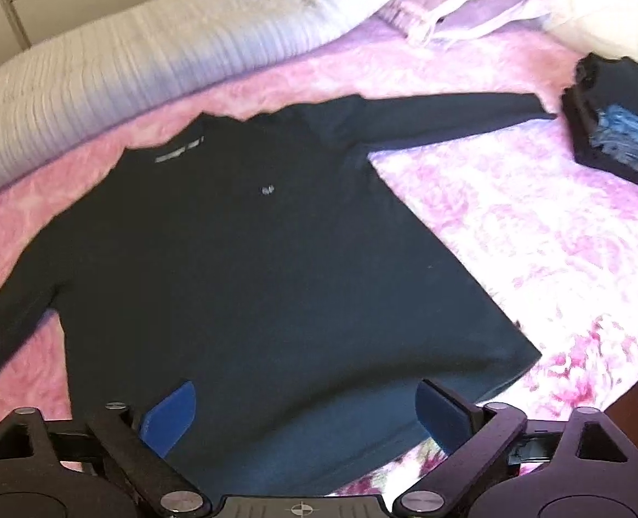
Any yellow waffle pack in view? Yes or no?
No

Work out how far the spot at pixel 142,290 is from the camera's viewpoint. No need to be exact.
Approximately 470 mm

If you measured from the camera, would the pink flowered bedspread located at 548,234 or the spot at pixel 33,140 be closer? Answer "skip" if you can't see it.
The pink flowered bedspread located at 548,234

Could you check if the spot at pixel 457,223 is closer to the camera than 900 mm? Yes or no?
Yes

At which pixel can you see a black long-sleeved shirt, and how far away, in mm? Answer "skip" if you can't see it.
259,257, 487 mm

